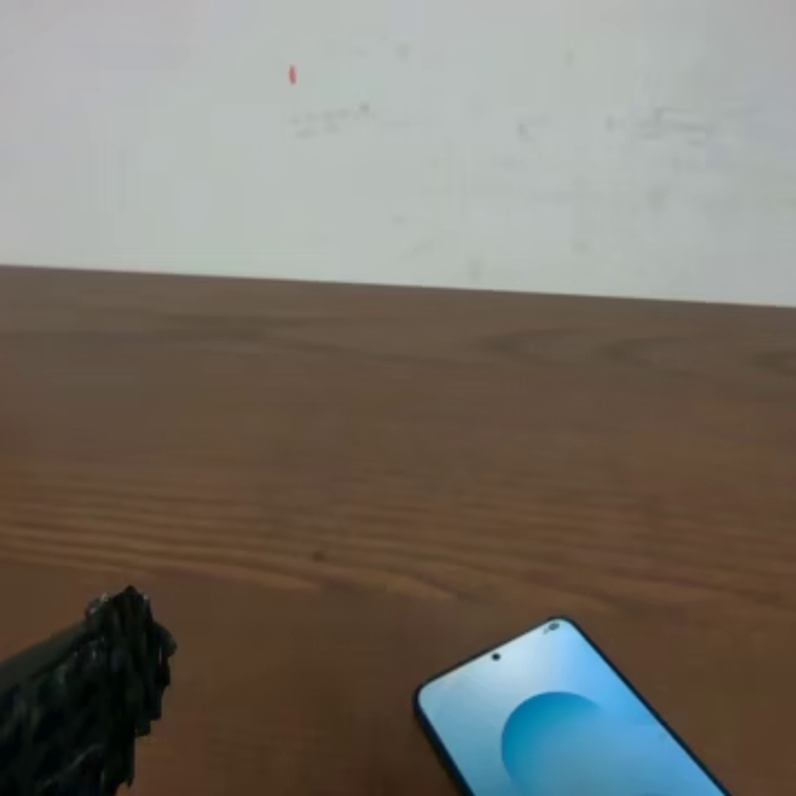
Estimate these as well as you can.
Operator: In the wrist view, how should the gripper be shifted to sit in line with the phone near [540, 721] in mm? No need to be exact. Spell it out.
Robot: Sixteen millimetres to the right; one hundred forty-nine millimetres down
